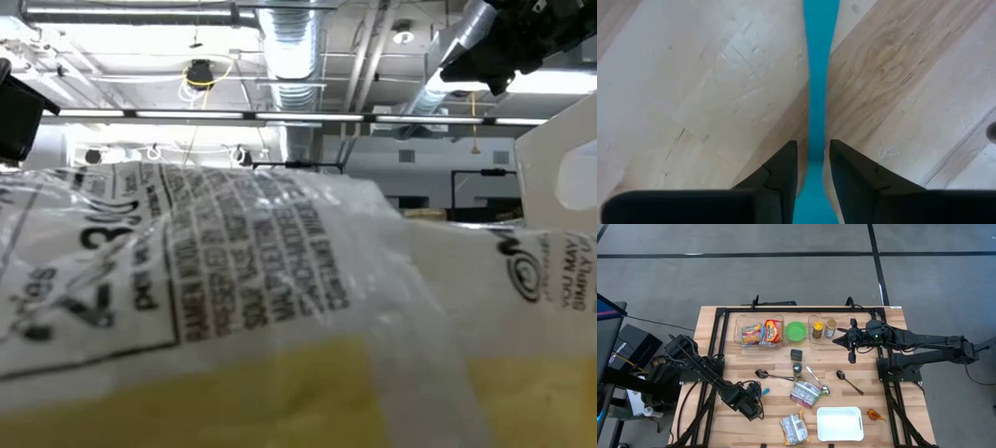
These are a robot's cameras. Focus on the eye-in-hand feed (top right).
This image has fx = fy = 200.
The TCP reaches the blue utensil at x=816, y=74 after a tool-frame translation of 0.0cm to the right, 3.8cm up and 1.4cm forward.
